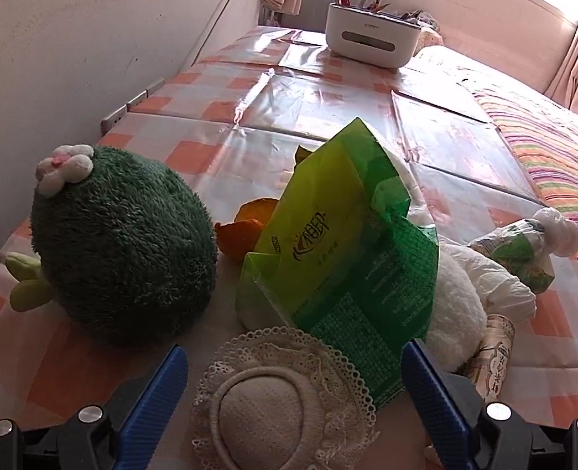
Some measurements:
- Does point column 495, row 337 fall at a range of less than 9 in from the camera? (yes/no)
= Yes
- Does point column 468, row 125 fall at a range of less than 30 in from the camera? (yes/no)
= Yes
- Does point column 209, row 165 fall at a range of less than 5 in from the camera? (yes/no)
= No
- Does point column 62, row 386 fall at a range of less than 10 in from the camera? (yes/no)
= Yes
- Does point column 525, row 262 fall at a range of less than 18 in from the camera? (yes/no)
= Yes
